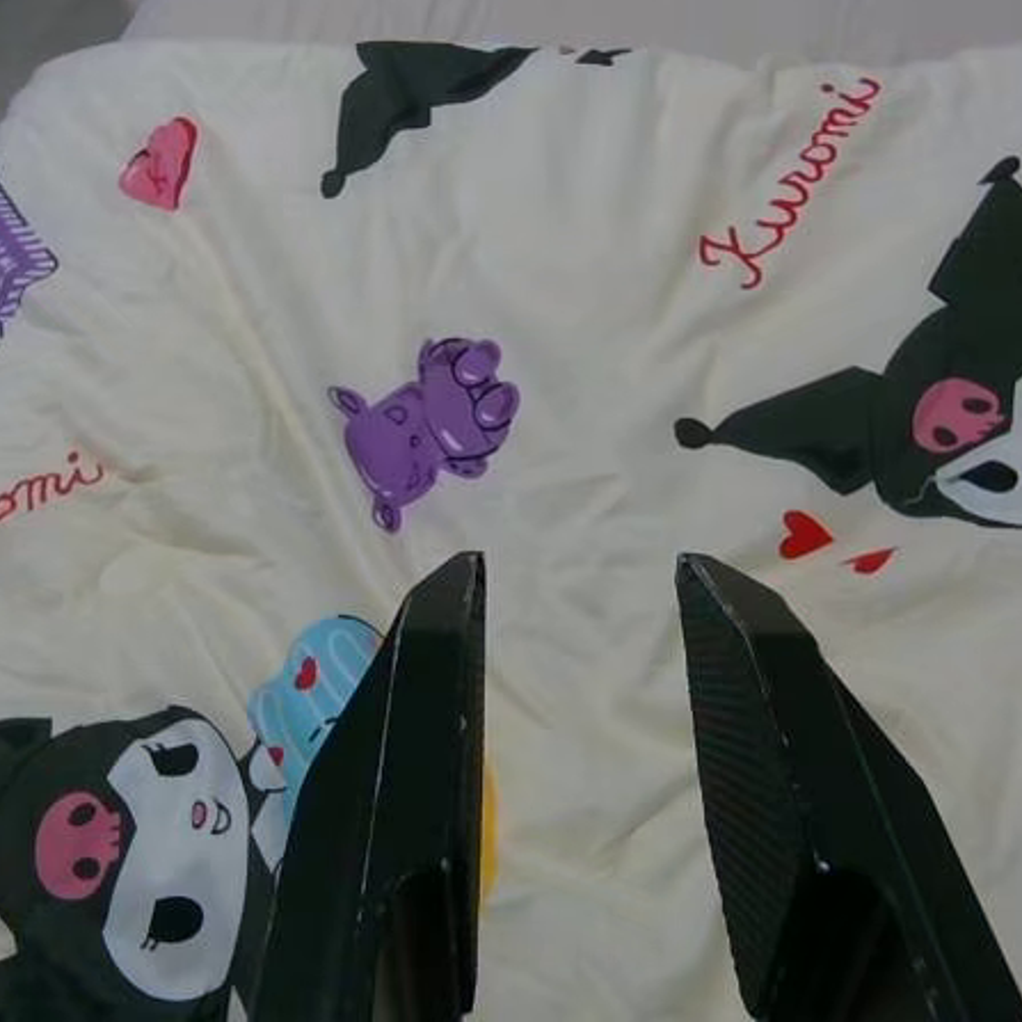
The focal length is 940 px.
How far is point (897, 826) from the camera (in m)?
0.072
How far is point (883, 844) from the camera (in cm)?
7.0
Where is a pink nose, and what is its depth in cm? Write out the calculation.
Position in the image: (78, 837)
Endpoints: (77, 792), (77, 899)
Size in the image = 899 - 792 = 107 px
True size: about 4.2 cm
Distance from the camera = focal length * true size / size in the image = 940 * 4.2 / 107 = 36.9 cm
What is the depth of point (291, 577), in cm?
45.5
